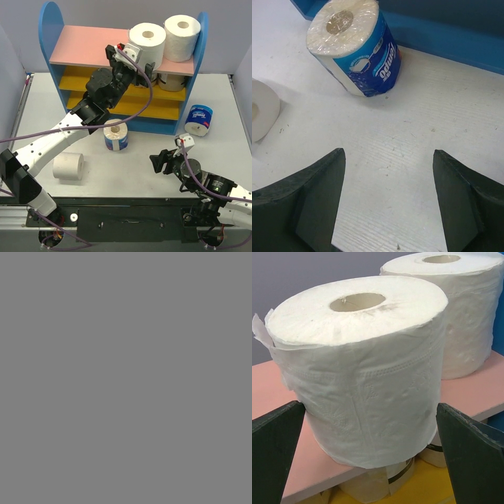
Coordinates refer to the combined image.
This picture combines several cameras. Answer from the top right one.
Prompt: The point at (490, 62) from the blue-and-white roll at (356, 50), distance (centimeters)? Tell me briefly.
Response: ~18.8 cm

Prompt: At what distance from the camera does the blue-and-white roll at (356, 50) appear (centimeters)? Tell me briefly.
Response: 27.7 cm, roughly.

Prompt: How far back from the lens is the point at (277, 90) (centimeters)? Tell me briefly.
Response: Roughly 46.1 cm.

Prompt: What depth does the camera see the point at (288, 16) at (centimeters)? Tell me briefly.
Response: 54.6 cm from the camera.

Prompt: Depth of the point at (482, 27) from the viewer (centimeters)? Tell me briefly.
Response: Roughly 34.0 cm from the viewpoint.

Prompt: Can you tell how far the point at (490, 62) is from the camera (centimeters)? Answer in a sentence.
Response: The point at (490, 62) sits about 31.2 cm away.

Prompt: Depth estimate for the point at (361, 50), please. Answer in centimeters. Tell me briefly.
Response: Roughly 28.2 cm from the viewpoint.

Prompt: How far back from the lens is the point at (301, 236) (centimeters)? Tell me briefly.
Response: Roughly 8.0 cm.

